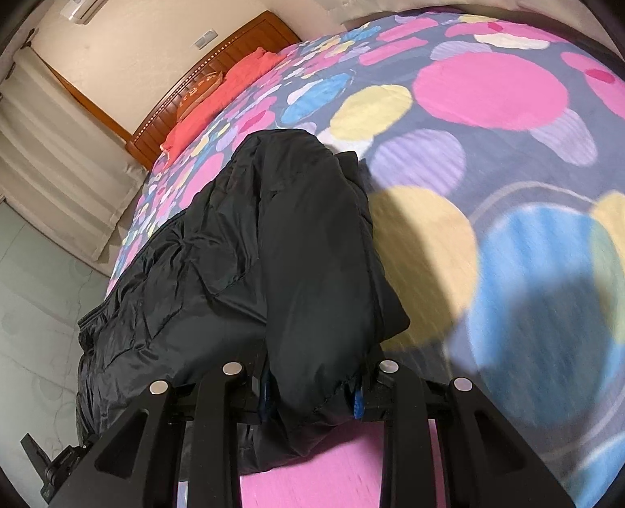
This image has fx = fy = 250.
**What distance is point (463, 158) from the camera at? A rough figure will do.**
Roughly 14 cm.

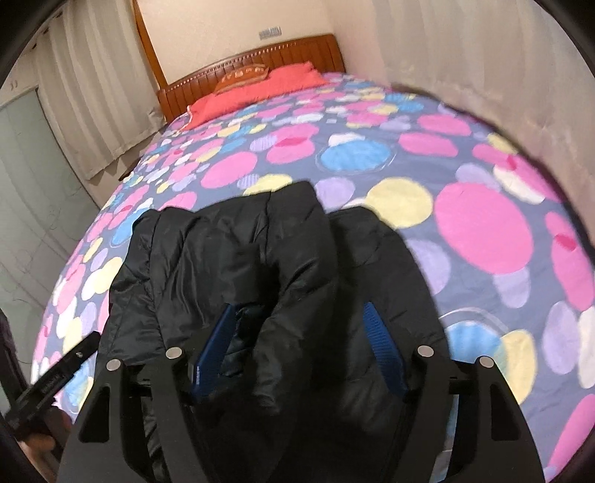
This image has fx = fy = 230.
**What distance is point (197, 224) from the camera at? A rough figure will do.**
Roughly 17 cm.

